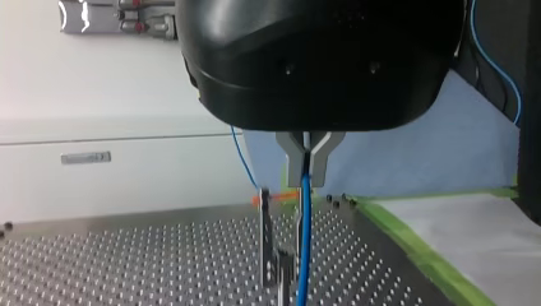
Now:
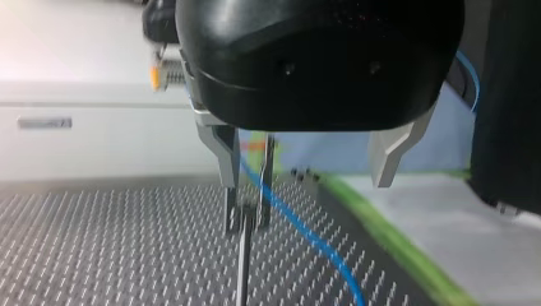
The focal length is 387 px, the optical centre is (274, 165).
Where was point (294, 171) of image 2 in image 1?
[329, 198]
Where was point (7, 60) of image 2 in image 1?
[49, 99]
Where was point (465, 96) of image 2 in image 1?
[505, 110]
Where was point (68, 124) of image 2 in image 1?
[107, 158]
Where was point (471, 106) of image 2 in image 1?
[513, 119]
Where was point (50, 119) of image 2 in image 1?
[90, 153]
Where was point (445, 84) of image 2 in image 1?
[480, 97]
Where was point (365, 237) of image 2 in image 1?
[410, 270]
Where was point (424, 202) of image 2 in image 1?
[469, 226]
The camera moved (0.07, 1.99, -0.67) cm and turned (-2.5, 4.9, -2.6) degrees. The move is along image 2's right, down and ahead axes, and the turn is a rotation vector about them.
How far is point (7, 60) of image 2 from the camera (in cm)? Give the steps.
Match in image 1: (49, 99)
Lens distortion: small
With the camera's turn undone = (49, 99) rotated by (2.5, -4.9, 2.6) degrees = (4, 66)
Parallax in y = 66 − 60 = 6 px, too small to triangulate
Depth by eye ≈ 113.8 cm
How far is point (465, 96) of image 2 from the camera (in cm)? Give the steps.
Match in image 1: (505, 110)
Lens distortion: small
With the camera's turn undone = (505, 110) rotated by (2.5, -4.9, 2.6) degrees = (466, 105)
Parallax in y = 105 − 96 = 9 px, too small to triangulate
Depth by eye ≈ 104.1 cm
